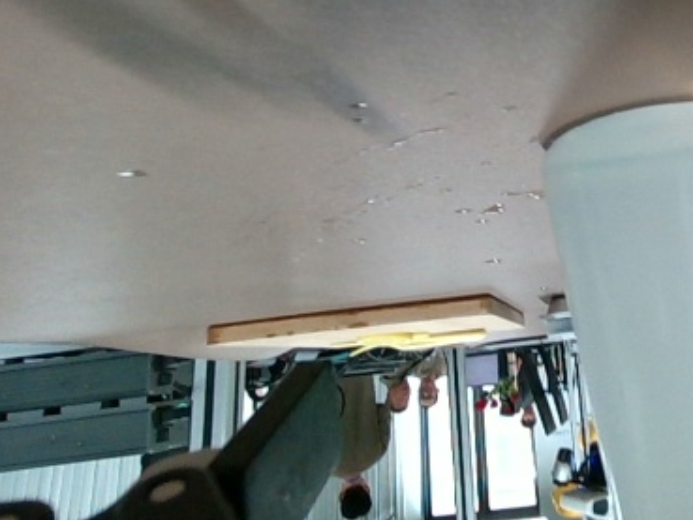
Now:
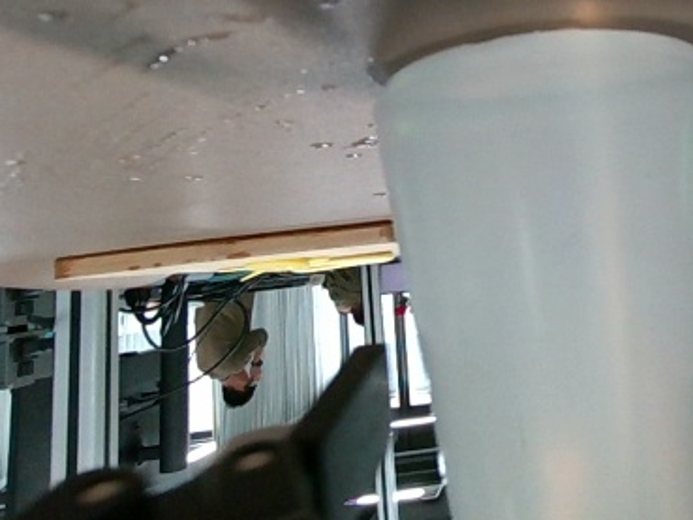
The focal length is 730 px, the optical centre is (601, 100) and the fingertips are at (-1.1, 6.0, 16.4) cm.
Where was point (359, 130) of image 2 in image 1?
[493, 198]
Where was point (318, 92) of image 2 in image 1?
[478, 166]
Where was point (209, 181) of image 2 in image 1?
[362, 247]
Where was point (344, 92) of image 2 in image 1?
[500, 163]
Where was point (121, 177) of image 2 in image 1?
[291, 244]
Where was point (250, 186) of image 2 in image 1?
[393, 253]
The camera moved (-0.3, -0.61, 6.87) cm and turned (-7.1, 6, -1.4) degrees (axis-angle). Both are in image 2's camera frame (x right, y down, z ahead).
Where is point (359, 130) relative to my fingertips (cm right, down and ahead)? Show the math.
Match in image 1: (493, 198)
Lens distortion: small
Corrected for the turn = (493, 198) rotated by (7.1, -6, 1.4) degrees = (413, 104)
Disparity in x = 413 - 359 = 54 px
Pixels from centre = 413 - 601 = -188 px
Depth = (focal length * move right - pixels from centre * move ahead) / disparity = (730 * (-0.3) - (-188) * 6.87) / 54 = (-219 - (-1291.56)) / 54 = 1072.56 / 54 = 19.9 cm
Right of the camera = (x - centre x) * depth / focal length = (359 - 601) * 19.9 / 730 = -6.6 cm
Down from the camera = (y - centre y) * depth / focal length = (130 - 100) * 19.9 / 730 = 0.8 cm
From the fingertips = (right, down, depth) - fingertips = (-6.6, 0.8, 19.9) - (-1.1, 6.0, 16.4) = (-5.5, -5.2, 3.5) cm
Between the fingers? no
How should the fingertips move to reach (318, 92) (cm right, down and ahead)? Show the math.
Match in image 1: (478, 166)
Lens distortion: small
Corrected for the turn = (478, 166) rotated by (7.1, -6, 1.4) degrees = (398, 72)
Disparity in x = 398 - 318 = 80 px
Pixels from centre = 398 - 601 = -203 px
Depth = (focal length * move right - pixels from centre * move ahead) / disparity = (730 * (-0.3) - (-203) * 6.87) / 80 = (-219 - (-1394.61)) / 80 = 1175.61 / 80 = 14.7 cm
Right of the camera = (x - centre x) * depth / focal length = (318 - 601) * 14.7 / 730 = -5.7 cm
Down from the camera = (y - centre y) * depth / focal length = (92 - 100) * 14.7 / 730 = -0.2 cm
From the fingertips = (right, down, depth) - fingertips = (-5.7, -0.2, 14.7) - (-1.1, 6.0, 16.4) = (-4.6, -6.2, -1.7) cm
Between the fingers? no
